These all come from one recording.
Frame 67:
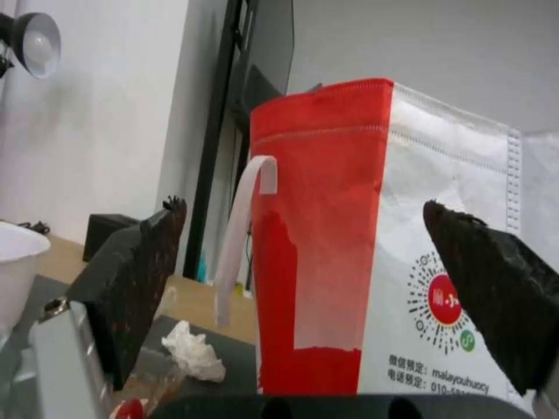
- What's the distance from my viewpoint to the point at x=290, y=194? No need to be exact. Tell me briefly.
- Close to 0.22 metres.
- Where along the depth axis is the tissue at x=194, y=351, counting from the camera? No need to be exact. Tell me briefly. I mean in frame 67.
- It's roughly 0.44 metres from the lens.
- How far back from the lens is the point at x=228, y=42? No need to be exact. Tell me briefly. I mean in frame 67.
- The depth is 0.97 metres.
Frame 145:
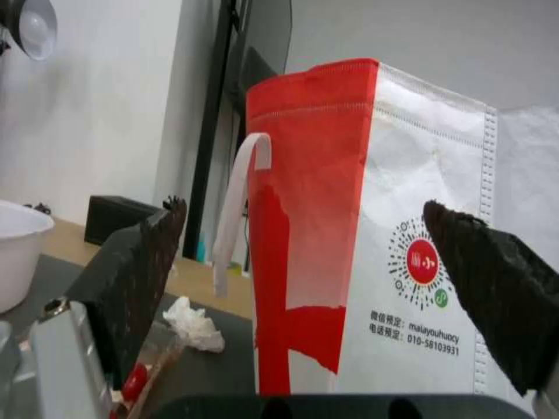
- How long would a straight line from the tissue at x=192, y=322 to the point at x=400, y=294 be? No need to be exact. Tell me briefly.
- Around 0.37 metres, point to point.
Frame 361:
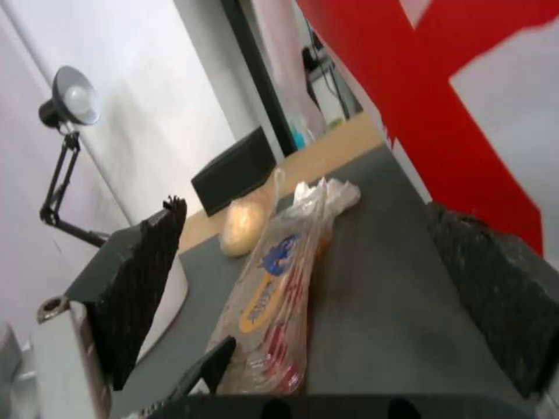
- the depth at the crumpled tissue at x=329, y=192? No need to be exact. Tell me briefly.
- About 0.39 metres.
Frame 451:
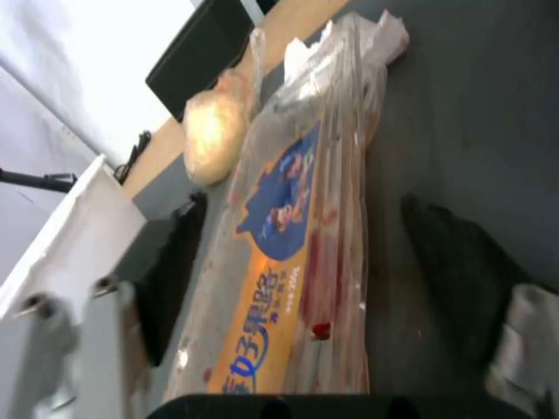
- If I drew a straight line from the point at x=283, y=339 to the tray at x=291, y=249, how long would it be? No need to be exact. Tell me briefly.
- That's roughly 0.03 metres.
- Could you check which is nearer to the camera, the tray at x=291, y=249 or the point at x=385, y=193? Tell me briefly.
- the tray at x=291, y=249
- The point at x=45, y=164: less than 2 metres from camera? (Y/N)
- Y
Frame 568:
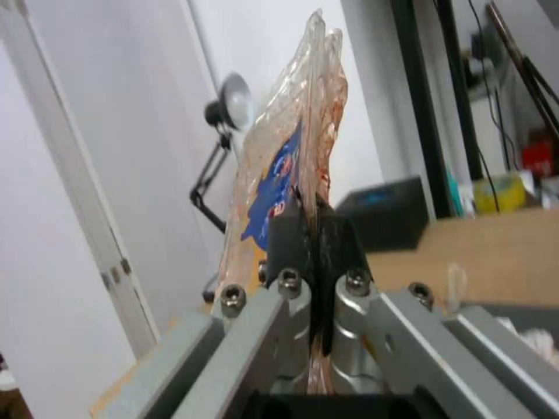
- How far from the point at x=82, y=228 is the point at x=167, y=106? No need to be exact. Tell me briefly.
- Best guess: 0.53 metres.
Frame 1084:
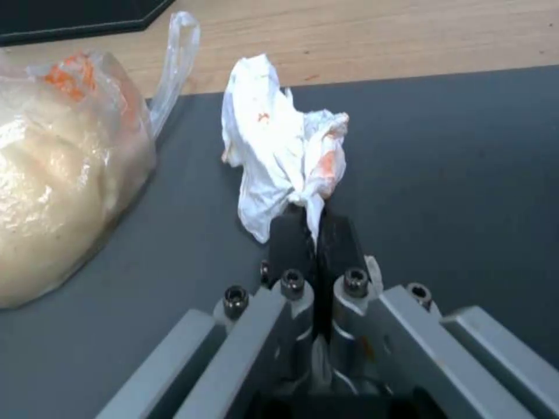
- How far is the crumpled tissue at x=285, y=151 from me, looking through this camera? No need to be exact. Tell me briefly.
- Around 0.13 metres.
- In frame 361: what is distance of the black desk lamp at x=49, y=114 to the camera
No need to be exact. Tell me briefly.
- The black desk lamp at x=49, y=114 sits about 0.78 metres away.
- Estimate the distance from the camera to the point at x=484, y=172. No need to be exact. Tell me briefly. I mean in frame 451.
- About 0.12 metres from the camera.
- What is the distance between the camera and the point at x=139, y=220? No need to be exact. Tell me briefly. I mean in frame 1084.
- The depth is 0.14 metres.
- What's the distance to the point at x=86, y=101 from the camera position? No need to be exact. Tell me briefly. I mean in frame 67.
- The depth is 0.88 metres.
